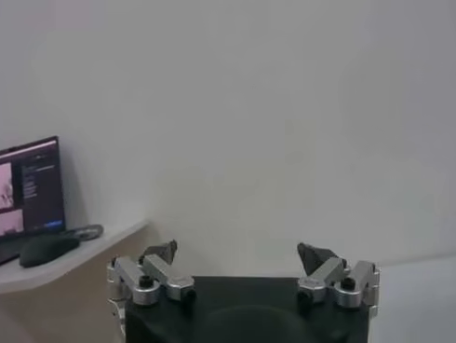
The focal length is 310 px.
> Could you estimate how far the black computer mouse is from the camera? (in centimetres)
51.4
